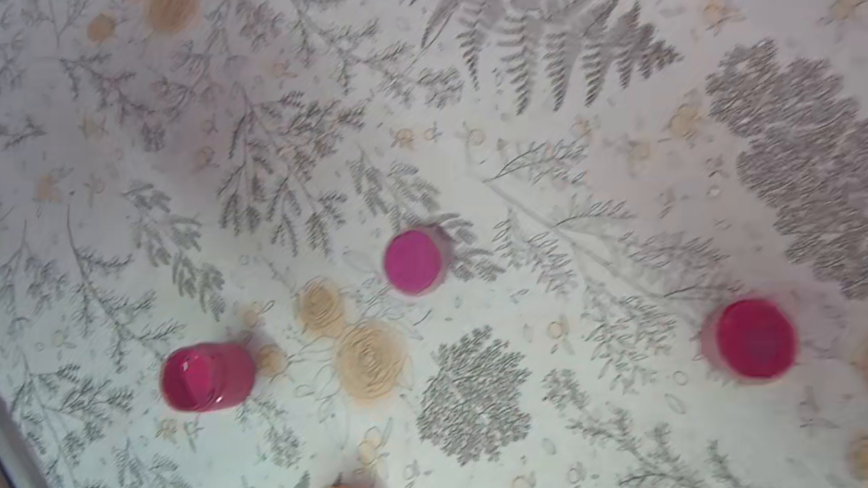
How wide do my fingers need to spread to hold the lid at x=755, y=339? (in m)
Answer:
About 0.033 m across.
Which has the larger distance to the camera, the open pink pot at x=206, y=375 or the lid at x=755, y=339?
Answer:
That's the open pink pot.
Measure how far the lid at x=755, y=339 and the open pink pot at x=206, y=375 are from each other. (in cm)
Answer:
I get 25.7 cm.
